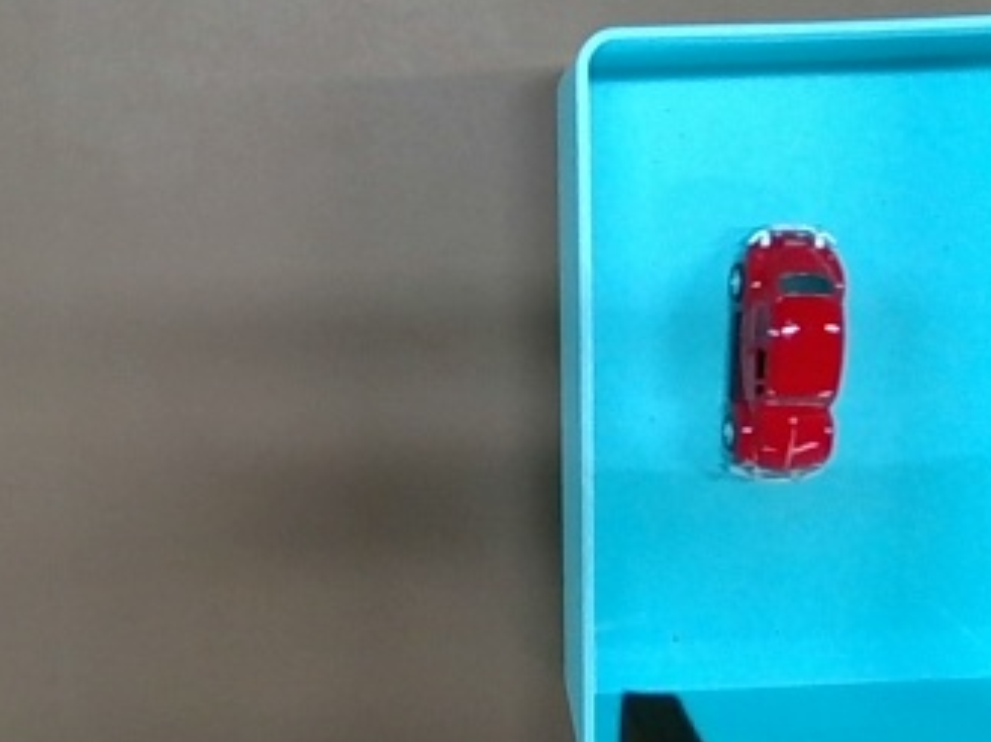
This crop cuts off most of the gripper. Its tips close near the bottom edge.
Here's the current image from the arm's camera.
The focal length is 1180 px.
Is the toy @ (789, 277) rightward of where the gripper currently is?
yes

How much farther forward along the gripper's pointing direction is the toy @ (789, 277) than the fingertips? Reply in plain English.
The forward offset of the toy @ (789, 277) from the gripper's fingertips along the tool axis is 34.8 centimetres.

